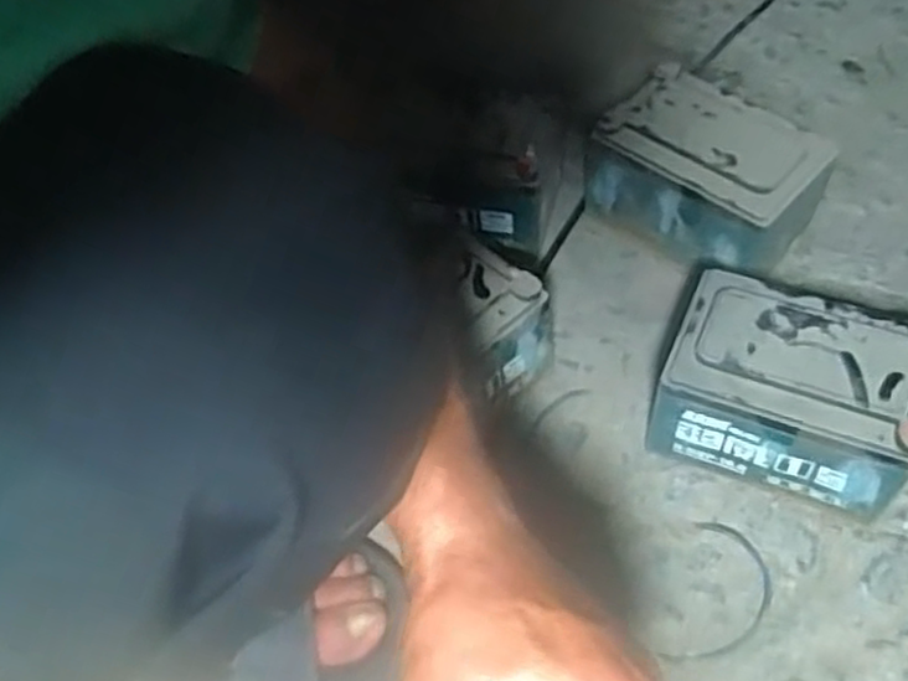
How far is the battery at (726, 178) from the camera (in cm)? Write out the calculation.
Opposite edges: (596, 124), (804, 230)
Real size ≈ 17.6 cm
Size in pixels = sqrt((804 - 596)^2 + (230 - 124)^2) = 233 px
Focal length ≈ 880 px
Depth = focal length * real size / size in pixels = 880 * 17.6 / 233 = 66.5 cm
